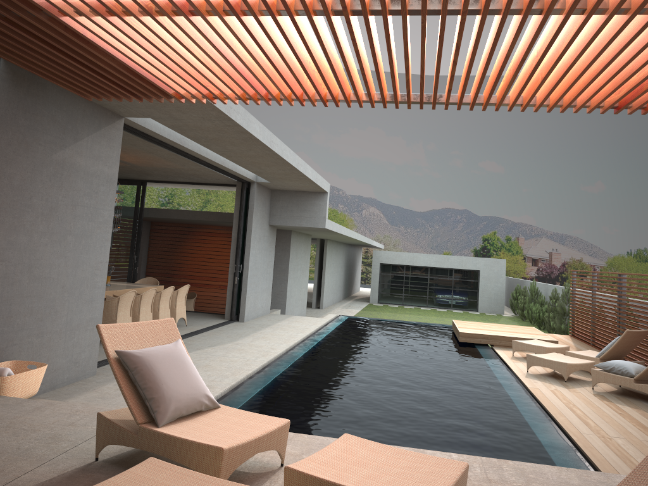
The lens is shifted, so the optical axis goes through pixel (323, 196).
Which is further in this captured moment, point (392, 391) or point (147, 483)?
point (392, 391)

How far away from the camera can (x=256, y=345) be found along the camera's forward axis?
391 inches

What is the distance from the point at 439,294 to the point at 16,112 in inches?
1022

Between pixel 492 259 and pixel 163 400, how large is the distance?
2700 cm

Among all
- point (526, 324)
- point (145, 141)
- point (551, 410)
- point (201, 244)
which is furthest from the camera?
point (526, 324)

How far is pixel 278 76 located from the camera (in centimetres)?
476

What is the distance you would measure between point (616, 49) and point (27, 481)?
4.36 metres

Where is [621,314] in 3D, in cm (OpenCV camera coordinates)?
(601, 240, 1132)

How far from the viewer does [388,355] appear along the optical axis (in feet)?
32.2

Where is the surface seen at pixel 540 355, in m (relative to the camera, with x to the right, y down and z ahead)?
(3.58, 2.64, 9.27)

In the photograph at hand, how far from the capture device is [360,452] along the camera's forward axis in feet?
10.5

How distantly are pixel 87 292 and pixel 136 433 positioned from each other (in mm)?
3695

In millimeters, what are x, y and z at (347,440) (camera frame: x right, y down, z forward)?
(142, 1465, 3349)

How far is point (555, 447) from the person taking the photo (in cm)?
540

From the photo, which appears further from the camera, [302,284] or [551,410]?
[302,284]

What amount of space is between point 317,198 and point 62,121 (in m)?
8.80

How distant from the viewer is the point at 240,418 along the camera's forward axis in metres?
3.67

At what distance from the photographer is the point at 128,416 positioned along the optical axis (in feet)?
11.9

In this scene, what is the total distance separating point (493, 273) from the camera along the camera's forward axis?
1123 inches

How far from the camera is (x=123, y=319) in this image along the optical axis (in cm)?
900

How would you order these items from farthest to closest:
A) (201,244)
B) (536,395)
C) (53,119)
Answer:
(201,244), (536,395), (53,119)

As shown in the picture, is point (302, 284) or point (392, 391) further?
point (302, 284)

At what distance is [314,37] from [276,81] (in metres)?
0.85
